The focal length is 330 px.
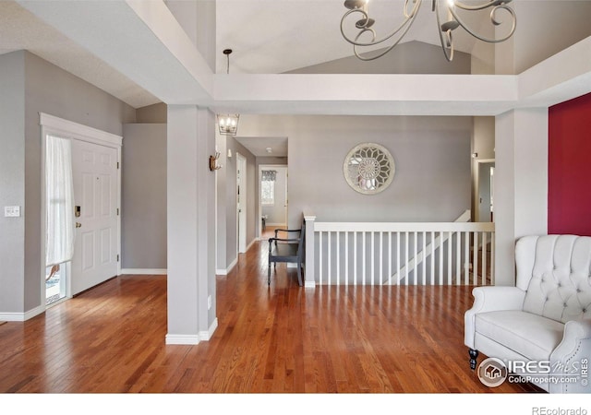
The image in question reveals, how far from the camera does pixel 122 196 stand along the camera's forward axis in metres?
5.08

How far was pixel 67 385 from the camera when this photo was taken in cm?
214

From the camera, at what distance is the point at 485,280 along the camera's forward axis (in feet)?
14.7

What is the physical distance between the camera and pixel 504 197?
2.87m

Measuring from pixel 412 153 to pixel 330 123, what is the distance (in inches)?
56.5

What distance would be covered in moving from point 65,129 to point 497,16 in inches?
191

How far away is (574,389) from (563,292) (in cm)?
72

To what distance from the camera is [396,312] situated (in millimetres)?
3520

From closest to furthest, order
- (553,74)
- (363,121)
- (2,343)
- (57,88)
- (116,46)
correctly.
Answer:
(116,46), (553,74), (2,343), (57,88), (363,121)

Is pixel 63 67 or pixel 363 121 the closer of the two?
pixel 63 67

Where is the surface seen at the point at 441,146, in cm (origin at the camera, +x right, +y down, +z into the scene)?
(238, -100, 531)

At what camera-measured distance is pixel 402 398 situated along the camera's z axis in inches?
32.1

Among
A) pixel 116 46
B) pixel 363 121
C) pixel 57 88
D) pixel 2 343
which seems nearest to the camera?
pixel 116 46

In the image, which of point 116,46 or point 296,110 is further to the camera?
point 296,110

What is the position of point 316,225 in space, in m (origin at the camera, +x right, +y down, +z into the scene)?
(0.29, 0.25, 4.49)

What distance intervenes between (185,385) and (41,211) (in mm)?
2628

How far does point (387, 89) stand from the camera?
2.65 m

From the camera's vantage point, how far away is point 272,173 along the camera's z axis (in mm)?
12461

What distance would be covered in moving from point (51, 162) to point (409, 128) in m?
4.95

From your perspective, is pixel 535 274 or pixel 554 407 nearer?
pixel 554 407

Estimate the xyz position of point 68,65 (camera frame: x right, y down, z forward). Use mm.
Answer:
(-2570, -1607, 3697)

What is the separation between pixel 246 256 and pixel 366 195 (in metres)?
2.84

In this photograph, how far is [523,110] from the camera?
9.05 ft
